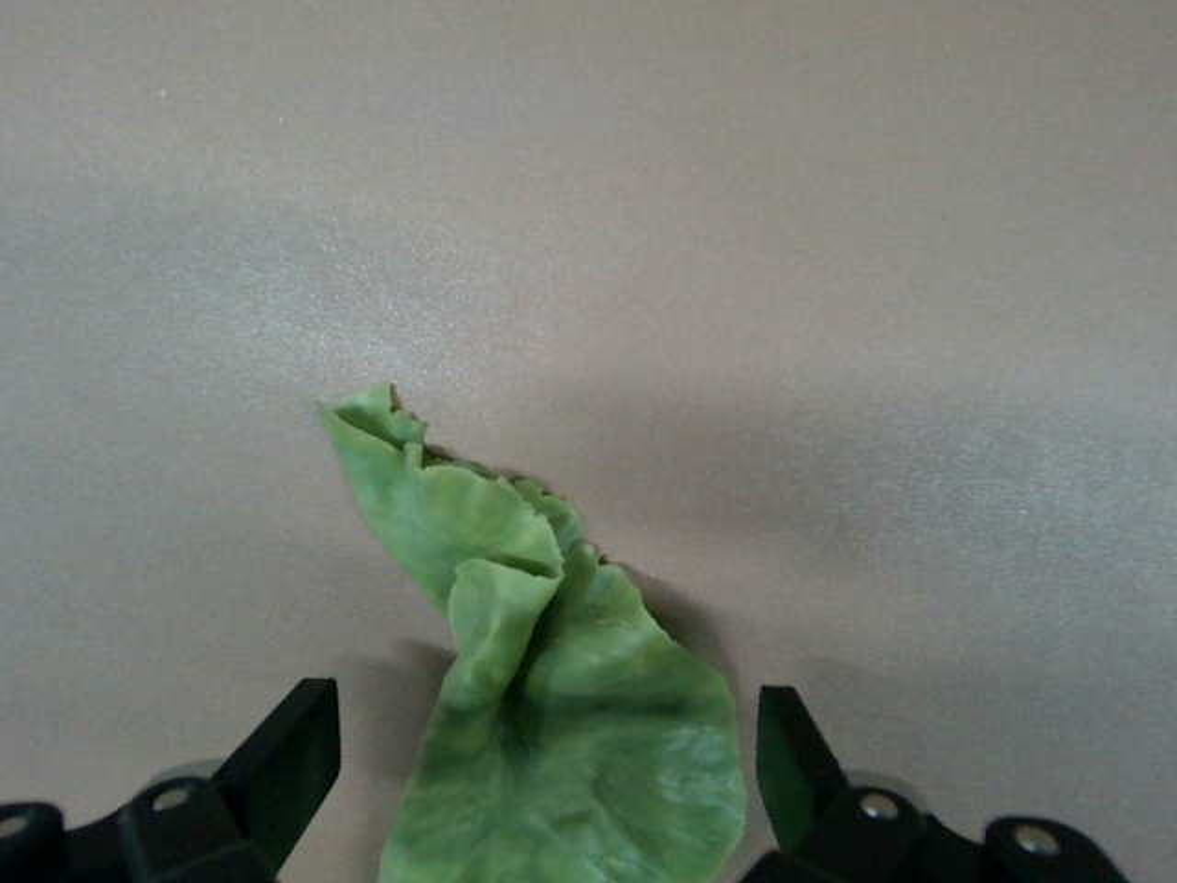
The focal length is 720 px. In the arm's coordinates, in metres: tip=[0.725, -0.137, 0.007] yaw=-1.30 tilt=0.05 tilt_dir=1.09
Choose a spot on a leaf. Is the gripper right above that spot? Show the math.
Leaf: pixel (552, 718)
Going straight down, the gripper lands at: (549, 718)
Gap right in the image ~ 0.001 m
Gap up in the image ~ 0.000 m
Image right, in the arm's axes = (cos(yaw), sin(yaw)) = (cos(-1.30), sin(-1.30)) = (0.267, -0.964)
Image up, in the arm's axes = (-sin(yaw), cos(yaw)) = (0.964, 0.267)
Move = gap right * image right + gap up * image up = 0.001 * (0.267, -0.964) + 0.000 * (0.964, 0.267) = (0.000, -0.001) m
Goal = tip + move = (0.725, -0.137) + (0.000, -0.001) = (0.725, -0.138) m
Length of the move = sqrt(0.000**2 + (-0.001)**2) = 0.001 m
Lined up (within 0.02 m)? 0.001 < 0.02, so yes
